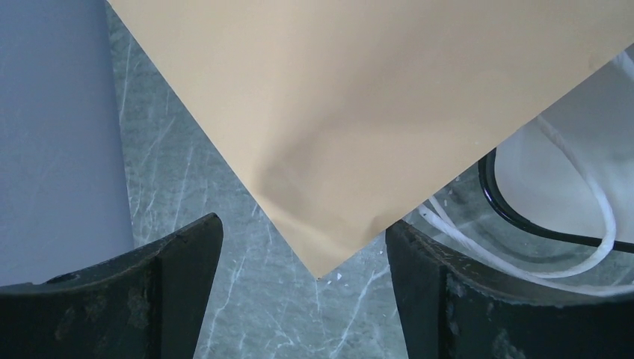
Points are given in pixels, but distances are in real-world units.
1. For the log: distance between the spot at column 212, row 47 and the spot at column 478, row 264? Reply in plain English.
156 mm
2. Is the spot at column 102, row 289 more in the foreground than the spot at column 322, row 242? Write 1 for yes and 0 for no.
1
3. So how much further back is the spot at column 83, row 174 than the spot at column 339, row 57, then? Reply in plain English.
265 mm farther.
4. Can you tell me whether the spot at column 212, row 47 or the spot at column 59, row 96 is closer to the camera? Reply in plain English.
The nearer one is the spot at column 212, row 47.
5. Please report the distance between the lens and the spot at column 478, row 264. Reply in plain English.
Maybe 86 mm.
